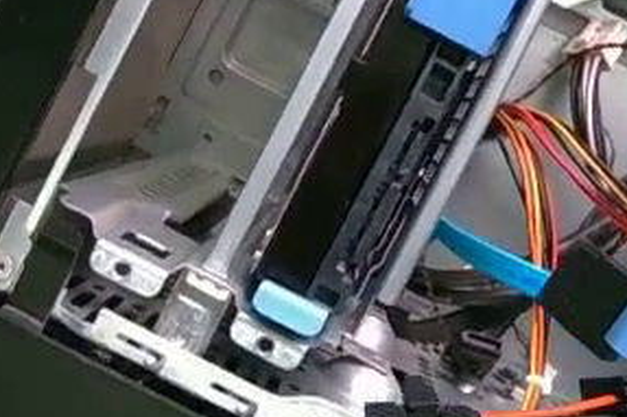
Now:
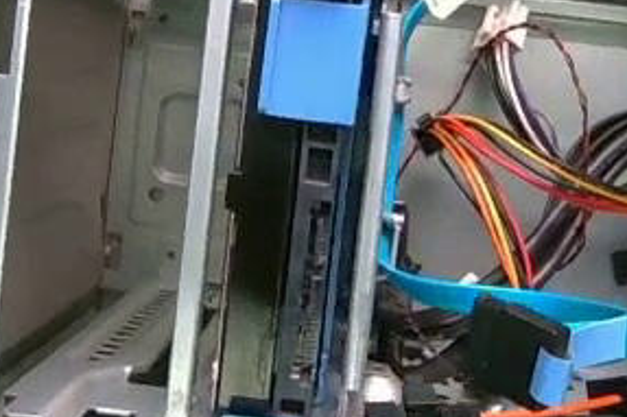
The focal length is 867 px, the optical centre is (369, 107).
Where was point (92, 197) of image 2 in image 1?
[163, 53]
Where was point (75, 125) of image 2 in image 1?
out of view
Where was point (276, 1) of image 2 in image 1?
out of view
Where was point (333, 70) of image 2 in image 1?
out of view
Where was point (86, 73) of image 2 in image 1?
out of view
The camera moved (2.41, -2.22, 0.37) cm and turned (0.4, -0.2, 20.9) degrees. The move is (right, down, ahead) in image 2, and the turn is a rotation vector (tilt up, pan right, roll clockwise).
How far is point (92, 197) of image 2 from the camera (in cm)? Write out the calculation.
Same point in image 1: (163, 53)
Lens distortion: small
Without the rotation = (163, 53) rotated by (-0.4, 0.2, -20.9) degrees = (162, 135)
Disparity in x = 162 - 92 = 70 px
Pixels from centre = 162 - 369 = -207 px
Depth = (focal length * move right - pixels from centre * move ahead) / disparity = (867 * 2.41 - (-207) * 0.37) / 70 = (2089.47 - (-76.59)) / 70 = 2166.06 / 70 = 30.9 cm
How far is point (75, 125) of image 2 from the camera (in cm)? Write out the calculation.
Same point in image 1: out of view, so can't triangulate
Estimated depth ≈ 28.9 cm
